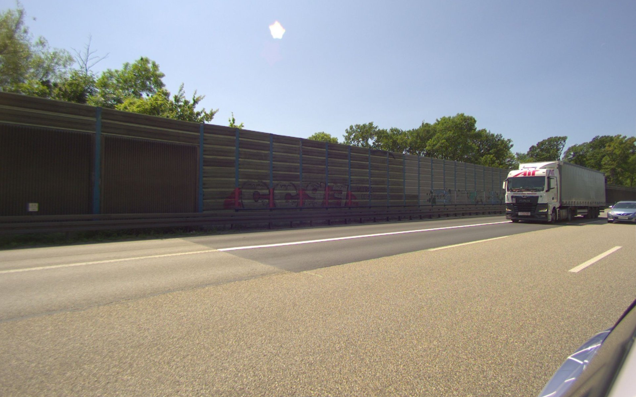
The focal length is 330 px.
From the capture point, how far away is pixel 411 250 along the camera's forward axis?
9586mm

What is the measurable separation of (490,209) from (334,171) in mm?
19038

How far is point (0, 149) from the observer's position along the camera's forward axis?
10.7 m

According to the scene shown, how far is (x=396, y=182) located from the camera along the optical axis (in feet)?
81.3

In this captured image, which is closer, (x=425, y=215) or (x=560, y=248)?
(x=560, y=248)

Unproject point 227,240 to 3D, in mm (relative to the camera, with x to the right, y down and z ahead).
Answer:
(-3134, 1394, 11432)

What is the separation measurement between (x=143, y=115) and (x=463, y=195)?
27.7 meters

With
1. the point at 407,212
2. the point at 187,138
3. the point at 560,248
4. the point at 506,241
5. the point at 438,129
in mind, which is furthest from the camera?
the point at 438,129

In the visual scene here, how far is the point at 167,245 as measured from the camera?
33.2 ft

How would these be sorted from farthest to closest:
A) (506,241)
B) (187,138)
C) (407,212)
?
(407,212), (187,138), (506,241)

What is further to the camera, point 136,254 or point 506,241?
point 506,241

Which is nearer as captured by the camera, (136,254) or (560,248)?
(136,254)

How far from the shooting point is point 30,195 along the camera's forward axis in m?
11.2

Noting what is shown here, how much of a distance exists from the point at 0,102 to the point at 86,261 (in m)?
7.62

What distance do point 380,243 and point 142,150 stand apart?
10.2m

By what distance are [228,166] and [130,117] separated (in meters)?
4.58

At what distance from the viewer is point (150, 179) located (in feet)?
44.9

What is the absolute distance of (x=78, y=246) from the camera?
9.81 metres

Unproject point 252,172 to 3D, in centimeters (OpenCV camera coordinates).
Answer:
(-338, -129, 1692)

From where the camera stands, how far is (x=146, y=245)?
10275mm

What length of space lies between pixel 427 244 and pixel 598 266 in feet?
14.0

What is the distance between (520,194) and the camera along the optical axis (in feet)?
71.2

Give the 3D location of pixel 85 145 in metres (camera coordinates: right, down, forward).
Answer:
(-8.74, -1.91, 12.27)
